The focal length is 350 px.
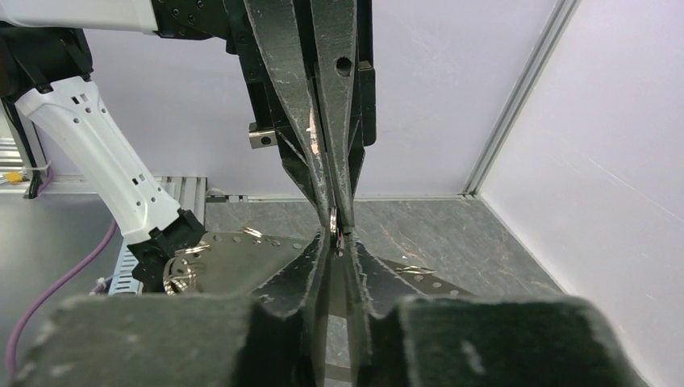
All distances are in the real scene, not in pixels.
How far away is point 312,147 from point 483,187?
924 mm

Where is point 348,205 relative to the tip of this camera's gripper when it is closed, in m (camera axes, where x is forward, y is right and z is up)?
(0.006, 0.005, 0.012)

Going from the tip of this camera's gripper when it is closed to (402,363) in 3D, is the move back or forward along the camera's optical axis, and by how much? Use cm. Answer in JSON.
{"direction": "back", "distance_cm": 11.3}

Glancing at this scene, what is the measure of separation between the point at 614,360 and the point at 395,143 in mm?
848

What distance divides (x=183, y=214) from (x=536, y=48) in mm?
810

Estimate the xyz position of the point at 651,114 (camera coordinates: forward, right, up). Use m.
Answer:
(0.603, 0.543, 0.139)

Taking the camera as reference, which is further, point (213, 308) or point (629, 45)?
point (629, 45)

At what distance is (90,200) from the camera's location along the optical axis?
0.65m

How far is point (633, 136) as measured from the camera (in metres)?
0.63

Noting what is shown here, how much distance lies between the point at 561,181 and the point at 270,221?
2.087ft

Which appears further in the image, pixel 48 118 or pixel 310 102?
pixel 48 118

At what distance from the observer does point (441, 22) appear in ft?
2.29

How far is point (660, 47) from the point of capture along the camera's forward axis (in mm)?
592

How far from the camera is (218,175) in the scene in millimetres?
788

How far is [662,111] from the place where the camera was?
0.59 meters

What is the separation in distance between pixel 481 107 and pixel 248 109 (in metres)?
0.56

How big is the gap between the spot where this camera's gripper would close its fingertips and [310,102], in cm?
6.1

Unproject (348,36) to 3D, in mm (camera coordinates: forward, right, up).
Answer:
(159, 4, 72)

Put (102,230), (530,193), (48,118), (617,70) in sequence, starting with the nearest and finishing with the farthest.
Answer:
(48,118) < (102,230) < (617,70) < (530,193)

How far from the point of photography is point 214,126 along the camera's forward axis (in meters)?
0.71

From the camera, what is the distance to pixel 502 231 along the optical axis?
0.85 metres

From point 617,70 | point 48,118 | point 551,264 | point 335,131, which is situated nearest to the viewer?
point 335,131

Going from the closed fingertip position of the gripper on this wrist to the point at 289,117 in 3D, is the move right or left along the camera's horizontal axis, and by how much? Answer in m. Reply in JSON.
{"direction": "left", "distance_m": 0.021}

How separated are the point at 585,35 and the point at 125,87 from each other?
35.60 inches

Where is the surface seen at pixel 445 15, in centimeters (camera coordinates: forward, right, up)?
(69.2, 21.0, 35.8)

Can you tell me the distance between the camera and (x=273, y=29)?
0.15 metres

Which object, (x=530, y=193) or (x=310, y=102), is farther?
(x=530, y=193)
